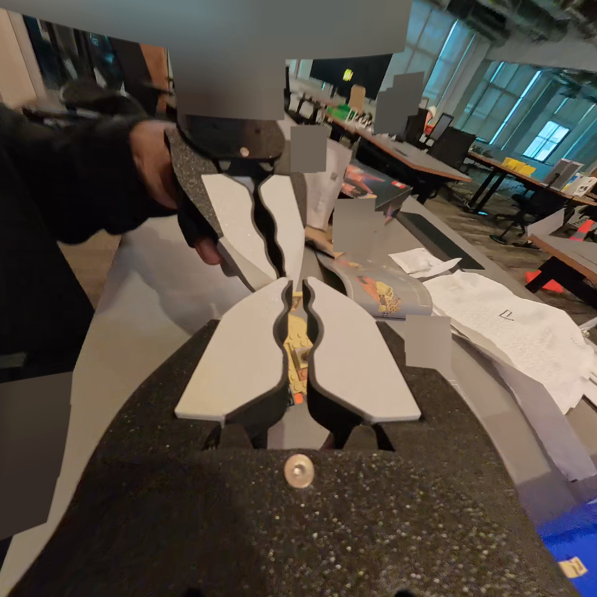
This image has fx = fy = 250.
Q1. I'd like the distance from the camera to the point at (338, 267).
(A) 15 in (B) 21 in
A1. A

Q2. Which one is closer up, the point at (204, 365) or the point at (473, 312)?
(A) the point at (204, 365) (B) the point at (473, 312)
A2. A

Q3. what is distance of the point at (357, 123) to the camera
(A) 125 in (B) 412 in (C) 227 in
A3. A

